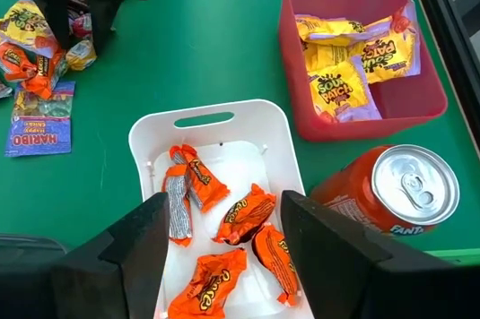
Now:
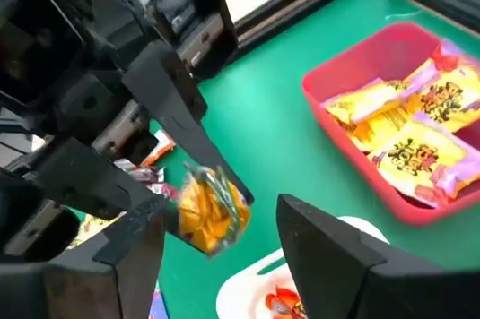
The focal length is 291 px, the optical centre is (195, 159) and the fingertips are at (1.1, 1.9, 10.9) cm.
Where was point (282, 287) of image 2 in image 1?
[188, 145]
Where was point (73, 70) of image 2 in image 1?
out of view
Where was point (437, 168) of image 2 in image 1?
[344, 104]
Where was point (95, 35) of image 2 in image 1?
out of view
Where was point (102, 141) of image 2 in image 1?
out of view
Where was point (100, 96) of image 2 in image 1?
out of view
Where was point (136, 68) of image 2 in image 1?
out of view
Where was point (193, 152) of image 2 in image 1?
out of view
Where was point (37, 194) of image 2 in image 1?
out of view
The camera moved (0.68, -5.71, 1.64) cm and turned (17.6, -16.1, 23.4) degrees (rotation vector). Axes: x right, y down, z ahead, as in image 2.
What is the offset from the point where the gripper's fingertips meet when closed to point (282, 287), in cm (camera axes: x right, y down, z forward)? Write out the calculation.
In image 1: (188, 145)
Lens distortion: small
With the camera's turn undone = (188, 145) rotated by (-17.6, 16.1, -23.4) degrees = (285, 222)
Shift in y = 222 − 287 = -65 px
Pixels from centre = 222 − 159 = 63 px
Depth = (focal length × move down − pixels from centre × move ahead) ÷ shift = (291 × (-5.71) − 63 × 1.64) ÷ (-65) = (-1661.61 − 103.32) ÷ (-65) = -1764.93 ÷ (-65) = 27.2 cm
Right of the camera = (x − centre x) × depth ÷ focal length = (282 − 195) × 27.2 ÷ 291 = 8.1 cm
Down from the camera = (y − centre y) × depth ÷ focal length = (287 − 159) × 27.2 ÷ 291 = 12.0 cm
Offset = (right, down, depth) − fingertips = (8.1, 12.0, 27.2) − (1.1, 1.9, 10.9) = (7.0, 10.1, 16.3) cm
Would closing now pinch that exact spot? no
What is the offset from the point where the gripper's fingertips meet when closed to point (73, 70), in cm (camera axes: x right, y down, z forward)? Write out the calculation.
In image 1: out of view, so can't triangulate
Depth ≈ 14.2 cm
Right of the camera = (x − centre x) × depth ÷ focal length = (73 − 195) × 14.2 ÷ 291 = -6.0 cm
Down from the camera = (y − centre y) × depth ÷ focal length = (70 − 159) × 14.2 ÷ 291 = -4.3 cm
Offset = (right, down, depth) − fingertips = (-6.0, -4.3, 14.2) − (1.1, 1.9, 10.9) = (-7.1, -6.2, 3.3) cm
Would closing now pinch that exact spot? no
